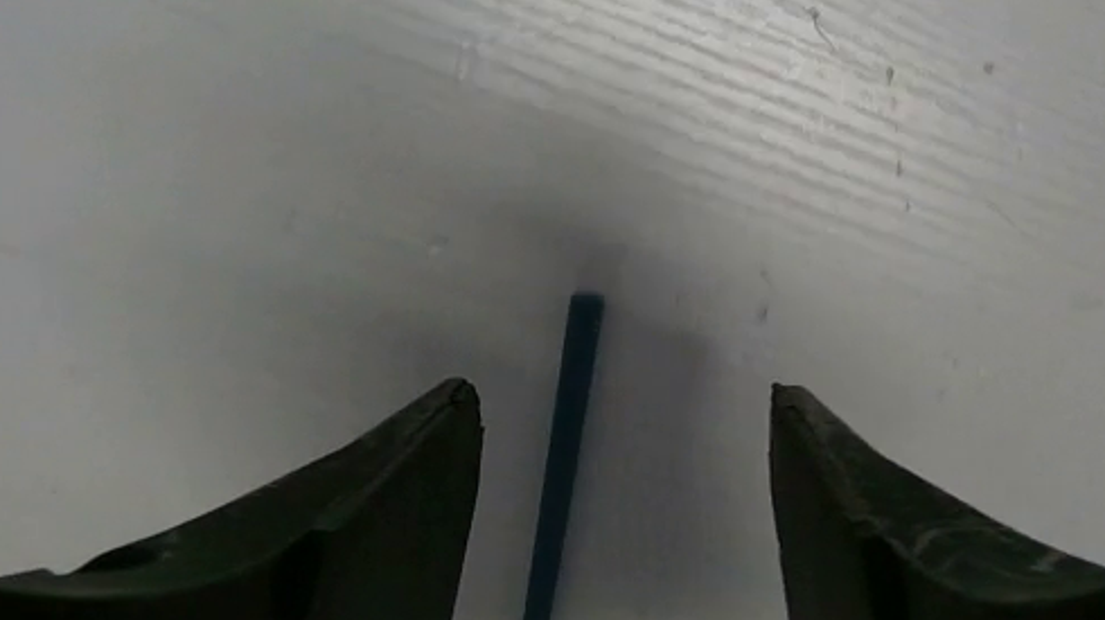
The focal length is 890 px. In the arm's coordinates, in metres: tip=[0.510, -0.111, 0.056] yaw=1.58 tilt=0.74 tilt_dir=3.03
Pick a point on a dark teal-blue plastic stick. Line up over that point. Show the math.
Dark teal-blue plastic stick: pixel (587, 307)
Where the gripper would land: (610, 357)
Gap right in the image ≈ -0.005 m
Gap up in the image ≈ 0.010 m
Image right, in the arm's axes = (cos(yaw), sin(yaw)) = (cos(1.58), sin(1.58)) = (-0.009, 1.000)
Image up, in the arm's axes = (-sin(yaw), cos(yaw)) = (-1.000, -0.009)
Move = gap right × image right + gap up × image up = -0.005 × (-0.009, 1.000) + 0.010 × (-1.000, -0.009) = (-0.010, -0.005) m
New position = tip + move = (0.510, -0.111) + (-0.010, -0.005) = (0.500, -0.116) m
Length of the move = √((-0.010)² + (-0.005)²) = 0.011 m
Lined up before moving (within 0.02 m)? 0.011 < 0.02, so yes
